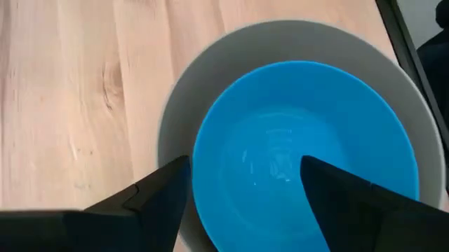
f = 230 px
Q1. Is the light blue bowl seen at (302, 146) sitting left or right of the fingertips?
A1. Right.

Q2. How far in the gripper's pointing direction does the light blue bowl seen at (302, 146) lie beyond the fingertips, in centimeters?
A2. 7.0 centimetres.

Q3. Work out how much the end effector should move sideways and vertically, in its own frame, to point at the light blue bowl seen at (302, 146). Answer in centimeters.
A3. Right by 5.0 centimetres, down by 2.1 centimetres.

